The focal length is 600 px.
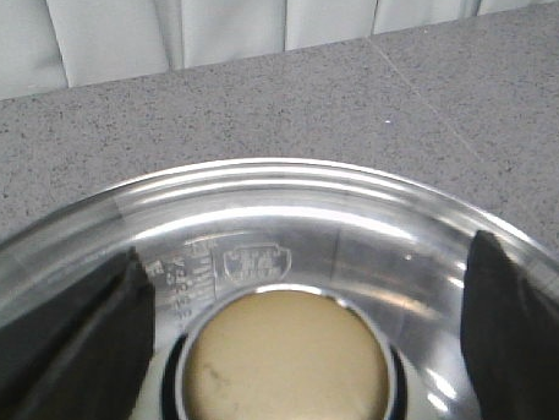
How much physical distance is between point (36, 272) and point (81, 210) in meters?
0.025

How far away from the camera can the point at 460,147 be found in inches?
17.99

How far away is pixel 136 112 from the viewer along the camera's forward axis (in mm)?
477

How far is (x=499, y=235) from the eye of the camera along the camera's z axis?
0.208m

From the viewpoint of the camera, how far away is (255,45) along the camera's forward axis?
21.23 inches

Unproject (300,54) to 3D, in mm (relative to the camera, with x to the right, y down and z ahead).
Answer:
(19, -143, 543)

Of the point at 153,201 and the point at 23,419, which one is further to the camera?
the point at 153,201

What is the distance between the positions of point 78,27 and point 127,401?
410 millimetres

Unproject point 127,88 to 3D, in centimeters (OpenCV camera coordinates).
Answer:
(-12.4, -9.9, 49.7)

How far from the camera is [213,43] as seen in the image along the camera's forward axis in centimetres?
51.7

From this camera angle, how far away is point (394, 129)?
470 millimetres

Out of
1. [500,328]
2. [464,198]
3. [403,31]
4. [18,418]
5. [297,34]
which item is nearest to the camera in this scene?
[18,418]

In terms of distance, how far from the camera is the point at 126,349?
4.06 inches

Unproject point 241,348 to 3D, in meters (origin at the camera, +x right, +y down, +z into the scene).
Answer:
(-0.007, 0.025, 0.114)

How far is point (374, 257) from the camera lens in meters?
0.227

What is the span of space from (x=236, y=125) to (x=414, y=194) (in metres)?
0.267

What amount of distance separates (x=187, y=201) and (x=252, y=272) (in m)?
0.037

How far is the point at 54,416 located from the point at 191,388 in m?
0.032

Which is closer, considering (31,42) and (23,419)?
(23,419)

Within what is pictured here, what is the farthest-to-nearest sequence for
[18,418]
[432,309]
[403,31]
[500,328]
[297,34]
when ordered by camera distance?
1. [403,31]
2. [297,34]
3. [432,309]
4. [500,328]
5. [18,418]

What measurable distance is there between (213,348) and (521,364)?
54 millimetres

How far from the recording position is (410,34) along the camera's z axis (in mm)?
574

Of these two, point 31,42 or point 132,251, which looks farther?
point 31,42
